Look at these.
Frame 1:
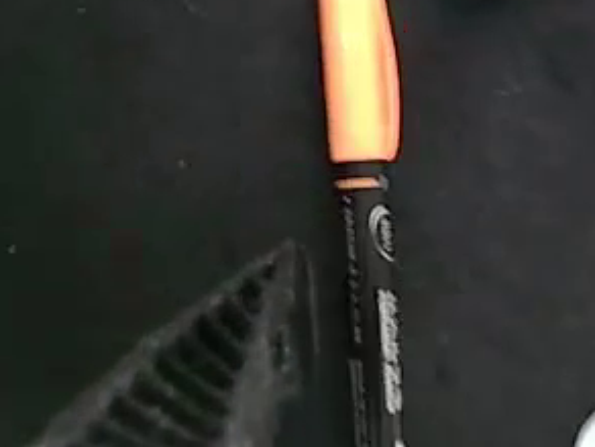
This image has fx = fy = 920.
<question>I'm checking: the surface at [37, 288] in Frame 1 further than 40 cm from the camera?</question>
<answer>no</answer>
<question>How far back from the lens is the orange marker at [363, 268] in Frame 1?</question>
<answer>It's 18.6 cm away.</answer>
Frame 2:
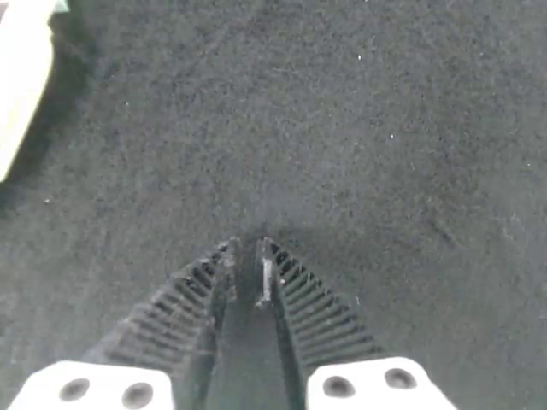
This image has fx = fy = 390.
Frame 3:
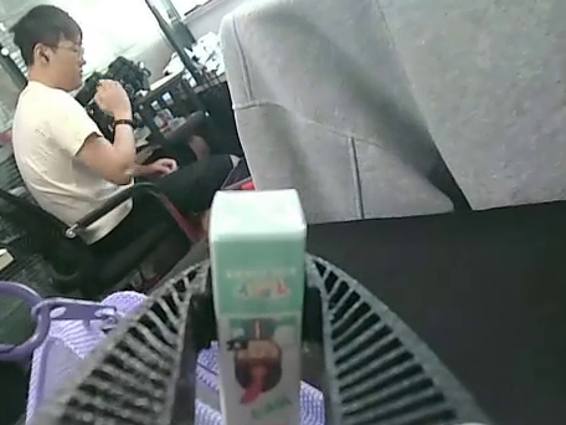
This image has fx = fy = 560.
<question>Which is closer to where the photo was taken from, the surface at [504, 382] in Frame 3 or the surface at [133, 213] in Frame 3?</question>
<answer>The surface at [504, 382] in Frame 3 is in front.</answer>
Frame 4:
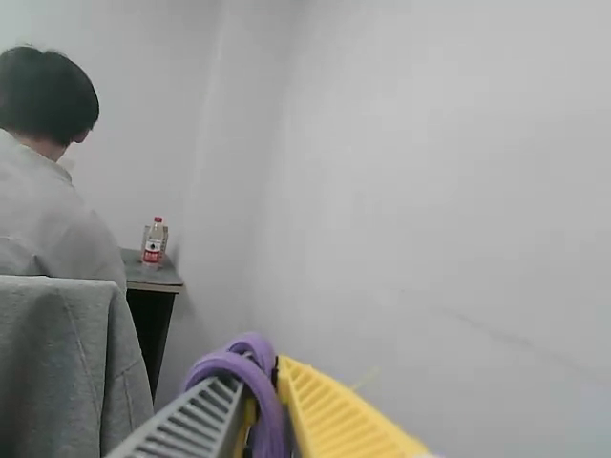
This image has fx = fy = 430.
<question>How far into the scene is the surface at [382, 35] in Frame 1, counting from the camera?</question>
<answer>About 18.9 cm.</answer>
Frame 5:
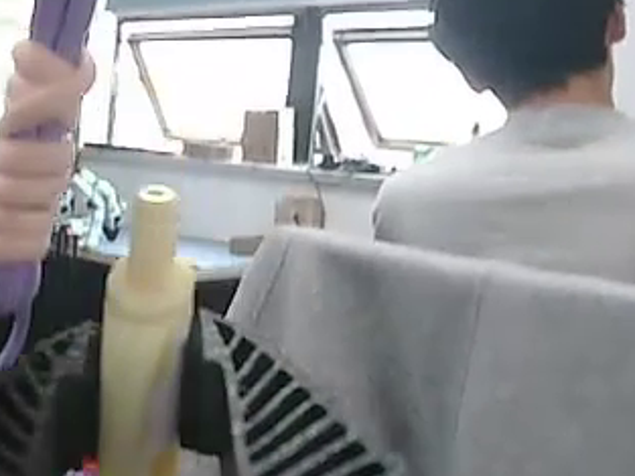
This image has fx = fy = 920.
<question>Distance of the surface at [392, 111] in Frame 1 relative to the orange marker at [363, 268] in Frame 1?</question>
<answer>About 3.3 cm apart.</answer>
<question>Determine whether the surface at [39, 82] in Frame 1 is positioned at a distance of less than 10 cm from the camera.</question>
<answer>no</answer>
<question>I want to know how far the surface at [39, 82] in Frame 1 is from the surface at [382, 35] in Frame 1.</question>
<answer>Somewhere around 6.8 cm.</answer>
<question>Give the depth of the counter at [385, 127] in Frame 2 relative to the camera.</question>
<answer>Depth: 15.6 cm.</answer>
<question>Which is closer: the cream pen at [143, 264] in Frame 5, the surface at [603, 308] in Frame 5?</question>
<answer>The cream pen at [143, 264] in Frame 5, by the look of it.</answer>
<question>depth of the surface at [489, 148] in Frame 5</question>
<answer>89.1 cm.</answer>
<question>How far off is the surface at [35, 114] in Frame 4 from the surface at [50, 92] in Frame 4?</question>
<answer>It's about 4.7 cm.</answer>
